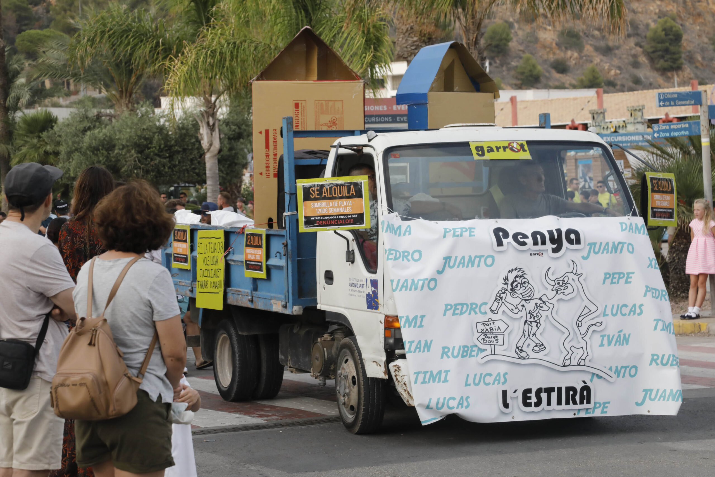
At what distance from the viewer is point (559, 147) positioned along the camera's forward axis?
23.1 feet

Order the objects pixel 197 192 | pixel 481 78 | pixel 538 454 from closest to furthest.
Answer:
pixel 538 454 < pixel 481 78 < pixel 197 192

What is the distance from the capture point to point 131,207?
3.52 m

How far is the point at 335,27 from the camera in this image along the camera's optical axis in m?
17.3

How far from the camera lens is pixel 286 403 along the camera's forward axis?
28.8ft

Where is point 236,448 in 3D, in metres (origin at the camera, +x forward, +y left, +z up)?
(6.79, 0.92, -1.61)

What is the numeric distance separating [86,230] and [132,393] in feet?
5.87

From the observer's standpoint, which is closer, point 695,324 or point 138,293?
point 138,293

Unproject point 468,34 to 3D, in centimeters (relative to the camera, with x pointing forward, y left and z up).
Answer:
(1492, -187, 343)

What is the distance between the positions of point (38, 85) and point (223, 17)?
28.4m

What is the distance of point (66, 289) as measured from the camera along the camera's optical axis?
412 cm

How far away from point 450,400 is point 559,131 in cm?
241

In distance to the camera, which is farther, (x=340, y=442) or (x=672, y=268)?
(x=672, y=268)

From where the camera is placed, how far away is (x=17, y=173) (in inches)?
165

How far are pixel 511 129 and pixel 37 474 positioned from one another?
4552mm

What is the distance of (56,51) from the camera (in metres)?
37.7

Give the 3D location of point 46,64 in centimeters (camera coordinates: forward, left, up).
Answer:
(3844, 1346, 751)

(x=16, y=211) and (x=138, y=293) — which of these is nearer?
(x=138, y=293)

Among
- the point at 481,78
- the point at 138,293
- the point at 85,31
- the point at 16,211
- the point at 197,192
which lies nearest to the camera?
the point at 138,293

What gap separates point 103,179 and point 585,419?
4500mm

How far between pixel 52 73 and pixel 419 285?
3509 cm

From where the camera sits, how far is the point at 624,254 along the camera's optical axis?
6.54 metres

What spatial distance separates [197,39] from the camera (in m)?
20.0
